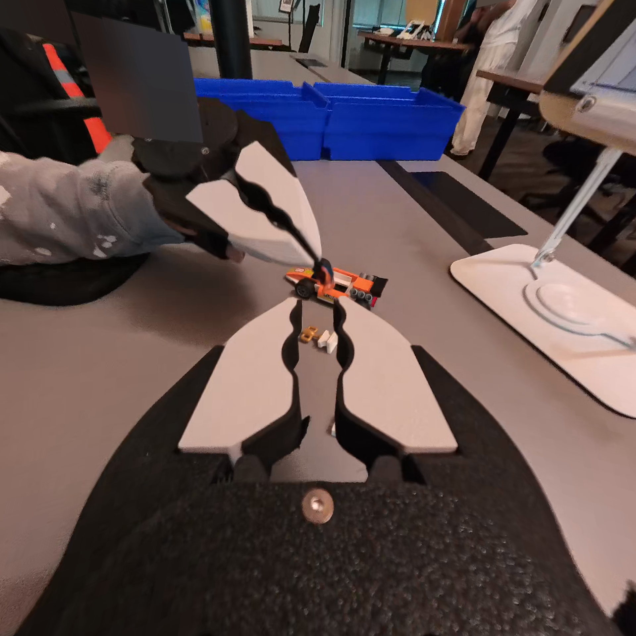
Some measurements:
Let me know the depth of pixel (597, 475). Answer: 19.5 cm.
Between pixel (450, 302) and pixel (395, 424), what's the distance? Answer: 27.7 cm.
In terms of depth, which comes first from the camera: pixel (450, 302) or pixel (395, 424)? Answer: Pixel (395, 424).
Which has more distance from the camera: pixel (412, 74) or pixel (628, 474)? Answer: Pixel (412, 74).
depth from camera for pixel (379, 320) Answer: 10.8 cm.
